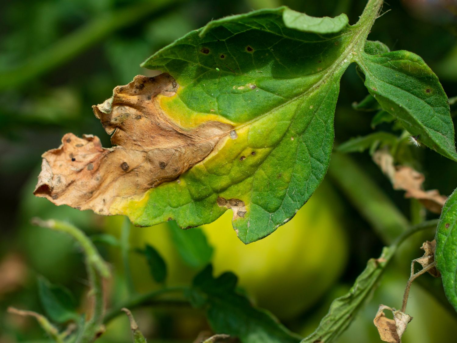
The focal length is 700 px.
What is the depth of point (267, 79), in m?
0.155
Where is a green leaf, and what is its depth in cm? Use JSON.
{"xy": [368, 142], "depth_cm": 18.1}
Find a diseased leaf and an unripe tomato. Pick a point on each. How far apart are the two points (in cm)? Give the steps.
Diseased leaf: at (408, 182), depth: about 18.8 cm
Unripe tomato: at (265, 259), depth: about 21.4 cm
Gap across the image: about 4.4 cm
Depth gap = 21.4 - 18.8 = 2.6 cm
Straight-line distance = sqrt(gap across the image^2 + depth gap^2) = sqrt(4.4^2 + 2.6^2) = 5.1 cm
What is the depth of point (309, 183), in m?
0.154
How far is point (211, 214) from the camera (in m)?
0.156
